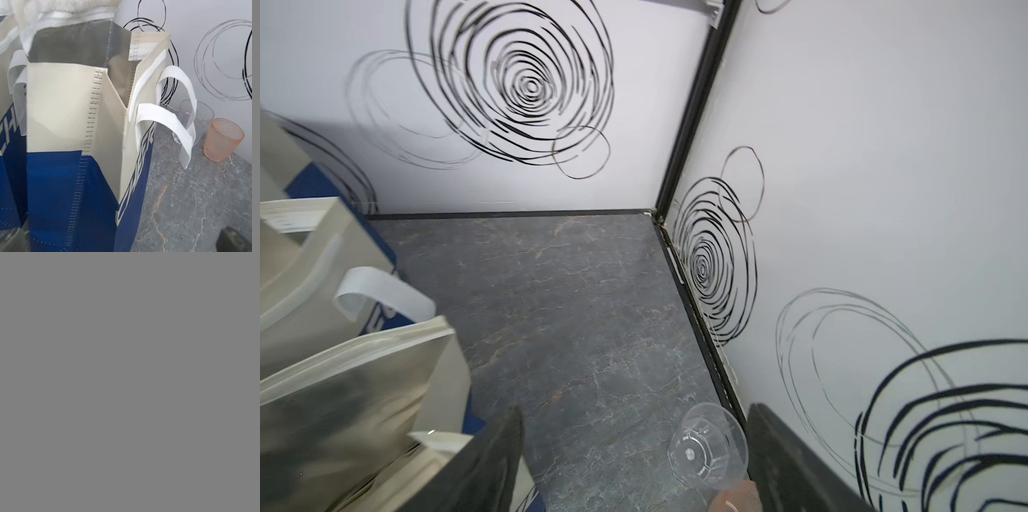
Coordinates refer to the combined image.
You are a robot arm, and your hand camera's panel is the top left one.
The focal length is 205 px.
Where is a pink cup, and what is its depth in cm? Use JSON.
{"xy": [223, 140], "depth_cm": 45.4}
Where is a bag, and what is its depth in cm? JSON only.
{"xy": [82, 125], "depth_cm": 16.9}
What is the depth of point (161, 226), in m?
0.357
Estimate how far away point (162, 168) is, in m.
0.457
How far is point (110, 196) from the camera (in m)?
0.179
